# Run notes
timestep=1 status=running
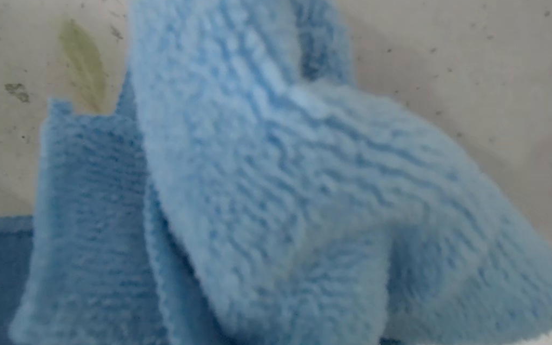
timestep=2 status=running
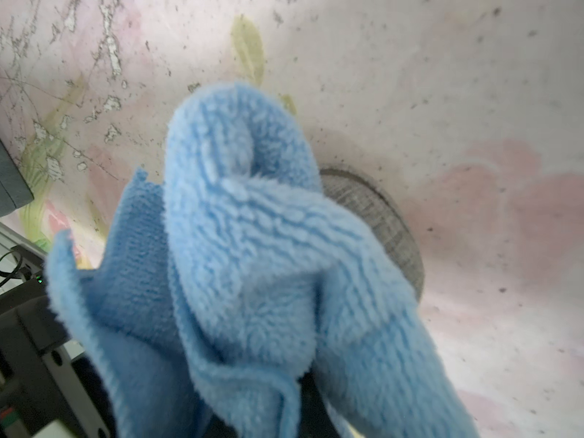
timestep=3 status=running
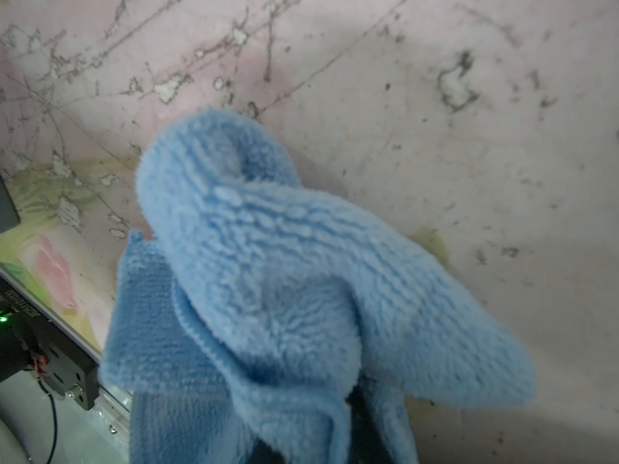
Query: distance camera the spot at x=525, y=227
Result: I'd estimate 7.3cm.
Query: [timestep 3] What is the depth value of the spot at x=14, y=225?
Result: 20.6cm.
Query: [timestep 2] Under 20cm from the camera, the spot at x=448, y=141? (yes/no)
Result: yes
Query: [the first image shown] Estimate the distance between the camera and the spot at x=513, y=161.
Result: Estimated at 9.4cm.
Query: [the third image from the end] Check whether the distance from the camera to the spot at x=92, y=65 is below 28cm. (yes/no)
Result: yes
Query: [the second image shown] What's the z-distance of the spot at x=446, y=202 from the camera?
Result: Somewhere near 9.7cm.
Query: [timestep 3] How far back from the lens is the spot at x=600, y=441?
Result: About 8.4cm.
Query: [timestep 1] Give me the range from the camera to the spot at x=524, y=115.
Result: It's 8.9cm away.
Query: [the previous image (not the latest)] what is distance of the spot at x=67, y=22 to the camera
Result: Approximately 12.8cm.
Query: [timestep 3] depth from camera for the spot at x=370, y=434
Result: Close to 6.5cm.
